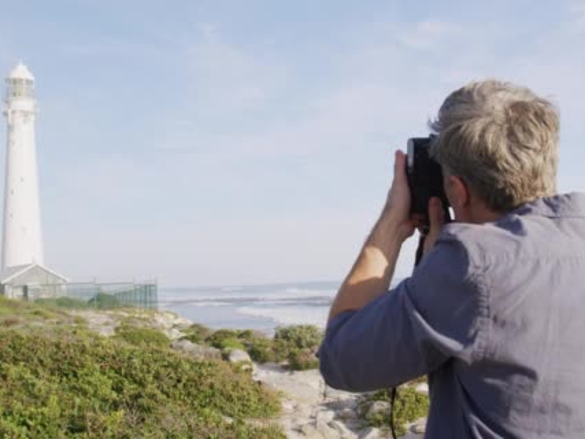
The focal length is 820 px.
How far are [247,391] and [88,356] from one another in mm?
1851

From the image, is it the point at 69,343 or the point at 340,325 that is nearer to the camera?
the point at 340,325

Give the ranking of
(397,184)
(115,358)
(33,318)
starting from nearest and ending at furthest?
(397,184) → (115,358) → (33,318)

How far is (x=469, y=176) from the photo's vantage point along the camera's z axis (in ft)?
6.79

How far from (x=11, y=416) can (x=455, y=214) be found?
5.32 m

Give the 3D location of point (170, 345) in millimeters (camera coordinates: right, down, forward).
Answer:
(-2553, 2633, 17432)

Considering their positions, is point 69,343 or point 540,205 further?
point 69,343

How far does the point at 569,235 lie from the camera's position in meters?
2.00

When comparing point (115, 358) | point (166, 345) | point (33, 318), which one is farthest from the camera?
point (33, 318)

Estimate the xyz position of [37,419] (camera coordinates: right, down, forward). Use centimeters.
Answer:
(-199, 156, 655)

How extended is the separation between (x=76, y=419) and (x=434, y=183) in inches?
209

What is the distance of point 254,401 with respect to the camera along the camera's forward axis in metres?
9.57

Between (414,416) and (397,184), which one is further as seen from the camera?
(414,416)

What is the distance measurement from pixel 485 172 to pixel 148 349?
8.39 m

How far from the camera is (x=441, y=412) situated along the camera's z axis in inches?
78.8

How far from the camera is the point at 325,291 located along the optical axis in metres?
78.6

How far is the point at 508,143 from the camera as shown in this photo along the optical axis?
2028 millimetres

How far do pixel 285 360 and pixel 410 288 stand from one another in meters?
15.7

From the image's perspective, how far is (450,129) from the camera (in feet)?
6.76

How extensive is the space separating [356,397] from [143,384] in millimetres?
3265

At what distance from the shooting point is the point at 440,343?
1831 mm

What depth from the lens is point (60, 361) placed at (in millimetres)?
9174

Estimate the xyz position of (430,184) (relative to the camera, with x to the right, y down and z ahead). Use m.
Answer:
(0.37, -0.09, 2.20)
